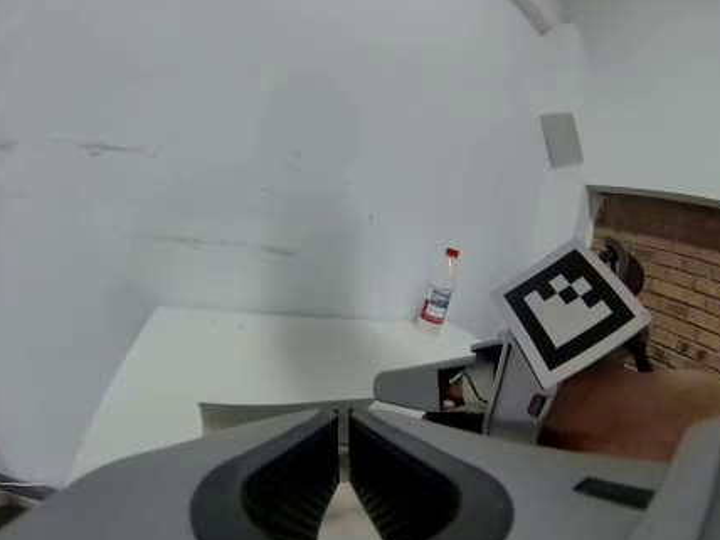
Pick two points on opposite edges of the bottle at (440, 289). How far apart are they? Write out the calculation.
True size ≈ 22.3 cm
Edge pixels: (426, 331), (455, 249)
Size in pixels = √((455 - 426)² + (331 - 249)²) = 87 px
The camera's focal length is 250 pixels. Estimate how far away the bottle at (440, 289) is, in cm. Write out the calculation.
Distance from the camera = focal length · true size / size in pixels = 250 · 22.3 / 87 = 64.1 cm
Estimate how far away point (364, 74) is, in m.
0.497
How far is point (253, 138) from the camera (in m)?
0.448
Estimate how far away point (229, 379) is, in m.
0.311
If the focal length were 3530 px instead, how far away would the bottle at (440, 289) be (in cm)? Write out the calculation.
Distance from the camera = focal length · true size / size in pixels = 3530 · 22.3 / 87 = 904.8 cm
